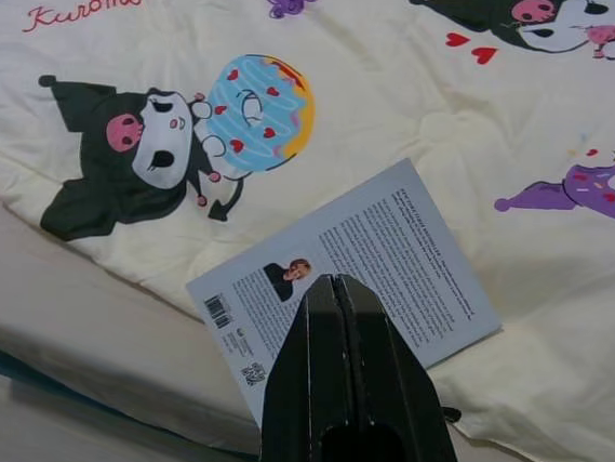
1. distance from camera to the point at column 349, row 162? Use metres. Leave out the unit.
0.397
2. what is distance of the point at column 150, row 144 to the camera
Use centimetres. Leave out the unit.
41.9
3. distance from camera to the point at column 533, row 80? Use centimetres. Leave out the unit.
40.7
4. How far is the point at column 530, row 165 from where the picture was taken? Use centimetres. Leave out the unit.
36.1
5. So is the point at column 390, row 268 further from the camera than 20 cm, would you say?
Yes.
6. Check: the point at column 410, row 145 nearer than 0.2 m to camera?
No.
